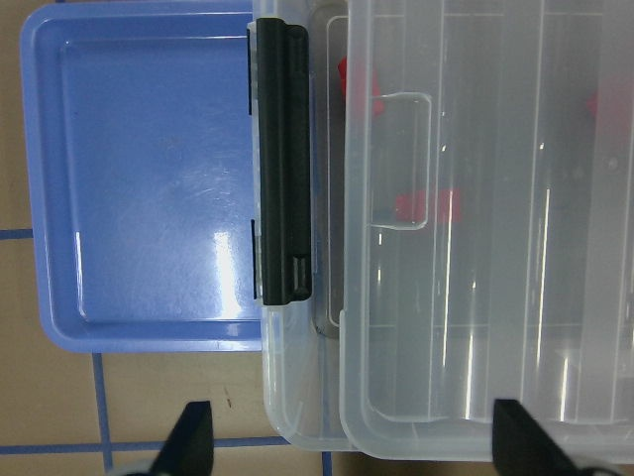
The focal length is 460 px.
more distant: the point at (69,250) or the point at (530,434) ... The point at (69,250)
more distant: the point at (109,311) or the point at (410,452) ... The point at (109,311)
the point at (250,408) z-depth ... 19.2 inches
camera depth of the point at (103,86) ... 17.8 inches
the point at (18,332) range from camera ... 19.0 inches
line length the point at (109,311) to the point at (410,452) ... 13.3 inches
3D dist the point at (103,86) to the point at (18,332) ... 10.7 inches
